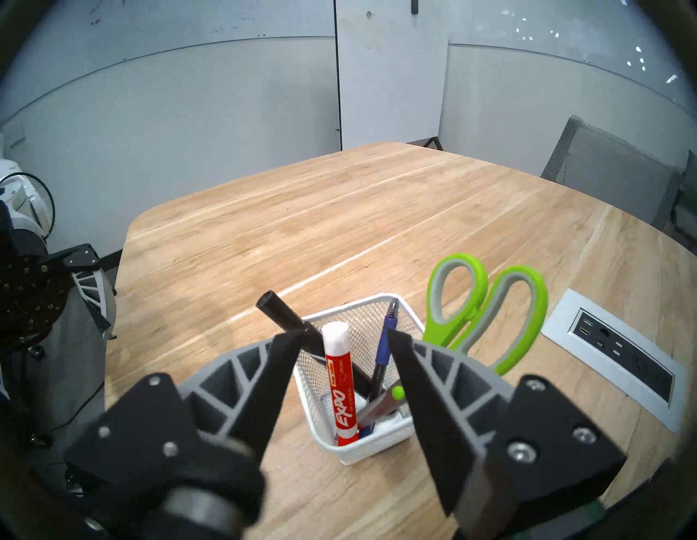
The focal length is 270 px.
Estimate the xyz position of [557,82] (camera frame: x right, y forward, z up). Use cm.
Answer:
(164.1, 163.5, 138.7)

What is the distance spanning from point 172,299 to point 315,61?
211.2cm

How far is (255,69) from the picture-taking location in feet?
5.285

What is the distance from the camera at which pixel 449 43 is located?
7.042 ft

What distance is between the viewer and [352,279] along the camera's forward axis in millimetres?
392

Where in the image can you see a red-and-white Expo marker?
(341, 380)

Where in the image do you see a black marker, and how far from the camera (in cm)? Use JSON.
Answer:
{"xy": [286, 317], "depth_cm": 17.5}

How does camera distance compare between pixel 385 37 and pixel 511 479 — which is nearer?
pixel 511 479

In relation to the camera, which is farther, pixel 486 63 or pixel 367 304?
pixel 486 63

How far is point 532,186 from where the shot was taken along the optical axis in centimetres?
65.4

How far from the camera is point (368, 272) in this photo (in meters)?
0.402

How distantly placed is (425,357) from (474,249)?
40.2cm

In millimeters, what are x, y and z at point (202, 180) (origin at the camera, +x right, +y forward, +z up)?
(-997, 1771, 577)

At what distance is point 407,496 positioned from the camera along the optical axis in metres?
0.186

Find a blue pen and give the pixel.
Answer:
(383, 344)

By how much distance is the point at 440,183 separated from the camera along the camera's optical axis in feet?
2.175

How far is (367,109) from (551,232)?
1.938 m

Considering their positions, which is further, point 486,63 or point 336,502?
point 486,63

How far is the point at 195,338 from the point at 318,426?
0.238m

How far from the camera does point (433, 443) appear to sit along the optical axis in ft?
0.224
